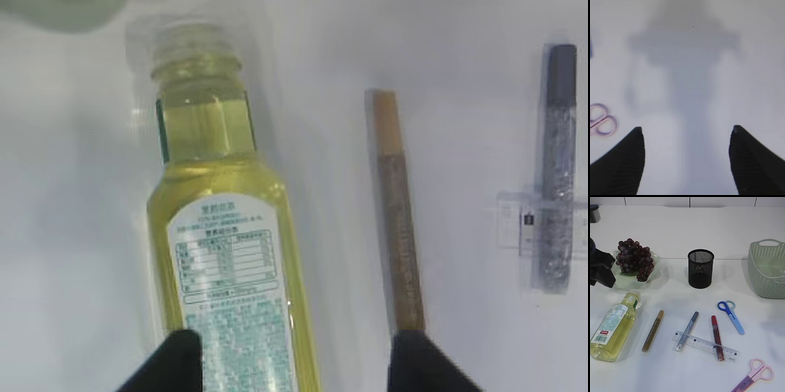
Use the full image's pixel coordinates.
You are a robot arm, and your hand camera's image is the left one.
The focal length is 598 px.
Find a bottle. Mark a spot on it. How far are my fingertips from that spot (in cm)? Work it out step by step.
Where the fingertips would meet: at (297, 370), depth ~ 12.0 cm
Bottle: at (229, 293), depth ~ 23.0 cm
Forward = object depth - fingertip depth = 23.0 - 12.0 = 11.0 cm
Right of the fingertips ~ -2.4 cm
Down from the fingertips ~ -0.1 cm
Total distance = sqrt(forward**2 + right**2 + down**2) = sqrt(11.0**2 + (-2.4)**2 + (-0.1)**2) = 11.3 cm
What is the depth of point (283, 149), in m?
0.297
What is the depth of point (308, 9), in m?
0.302
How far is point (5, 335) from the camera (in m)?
0.277
